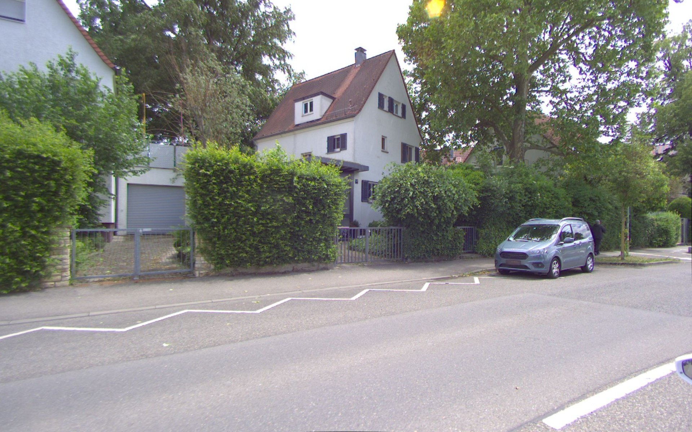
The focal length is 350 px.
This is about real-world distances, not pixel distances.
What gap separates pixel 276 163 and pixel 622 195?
15.0 meters

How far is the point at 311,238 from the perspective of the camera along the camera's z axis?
10.5 metres

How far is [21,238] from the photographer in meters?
6.98

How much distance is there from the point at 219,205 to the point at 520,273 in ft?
29.4

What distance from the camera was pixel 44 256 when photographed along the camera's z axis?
7.18m

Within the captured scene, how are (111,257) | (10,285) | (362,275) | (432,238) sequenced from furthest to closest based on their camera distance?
(432,238)
(111,257)
(362,275)
(10,285)

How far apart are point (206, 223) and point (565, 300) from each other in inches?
319

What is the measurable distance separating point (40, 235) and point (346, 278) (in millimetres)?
6731

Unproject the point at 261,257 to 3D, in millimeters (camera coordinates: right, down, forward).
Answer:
(-2358, 1004, 9581)

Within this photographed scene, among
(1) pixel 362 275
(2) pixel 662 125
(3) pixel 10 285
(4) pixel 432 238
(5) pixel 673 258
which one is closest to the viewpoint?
(3) pixel 10 285

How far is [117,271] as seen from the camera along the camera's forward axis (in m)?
8.71

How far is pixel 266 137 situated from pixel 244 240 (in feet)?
54.7

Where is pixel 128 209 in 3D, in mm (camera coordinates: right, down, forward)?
(-10326, -419, 16617)

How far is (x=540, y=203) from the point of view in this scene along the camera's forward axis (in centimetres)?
1598

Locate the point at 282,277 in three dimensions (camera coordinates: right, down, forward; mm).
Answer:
(-1767, 1500, 9423)

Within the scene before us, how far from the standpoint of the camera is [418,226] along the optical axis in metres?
12.5

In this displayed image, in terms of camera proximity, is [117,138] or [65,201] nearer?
[65,201]

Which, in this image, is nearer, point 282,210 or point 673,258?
point 282,210

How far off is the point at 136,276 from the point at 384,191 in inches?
311

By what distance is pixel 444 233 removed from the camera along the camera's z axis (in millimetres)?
13309

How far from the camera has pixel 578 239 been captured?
1141 cm

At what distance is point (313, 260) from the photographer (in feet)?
34.6
